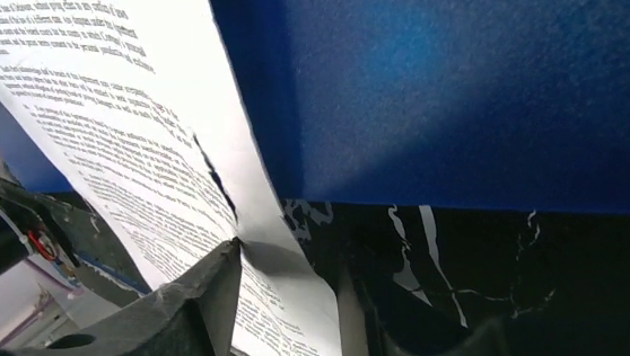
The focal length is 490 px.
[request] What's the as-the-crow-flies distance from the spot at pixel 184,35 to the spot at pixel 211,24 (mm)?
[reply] ~11 millimeters
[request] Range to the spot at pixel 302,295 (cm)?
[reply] About 16.6 centimeters from the camera.
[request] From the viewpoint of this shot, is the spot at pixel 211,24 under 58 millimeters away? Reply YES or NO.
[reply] NO
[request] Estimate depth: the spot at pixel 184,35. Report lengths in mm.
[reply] Roughly 120 millimeters.
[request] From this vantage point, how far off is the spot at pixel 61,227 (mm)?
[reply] Around 421 millimeters.
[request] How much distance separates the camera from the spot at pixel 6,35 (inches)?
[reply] It's roughly 7.3 inches from the lens.
